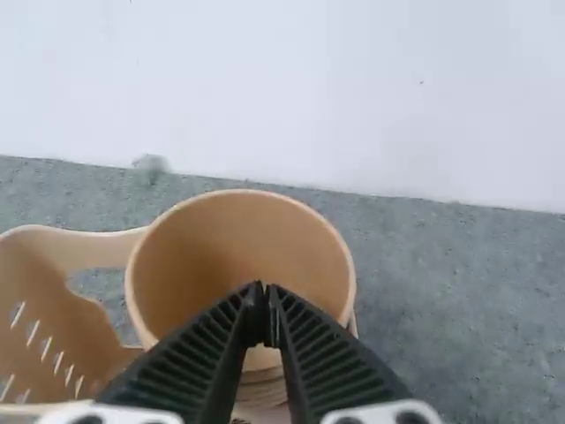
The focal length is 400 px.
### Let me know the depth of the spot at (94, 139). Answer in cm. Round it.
45 cm

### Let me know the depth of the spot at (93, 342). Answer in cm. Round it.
24 cm

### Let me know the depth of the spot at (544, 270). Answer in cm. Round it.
36 cm

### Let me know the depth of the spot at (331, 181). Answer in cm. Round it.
46 cm

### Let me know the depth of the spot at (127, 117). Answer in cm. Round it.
43 cm

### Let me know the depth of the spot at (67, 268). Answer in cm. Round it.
19 cm

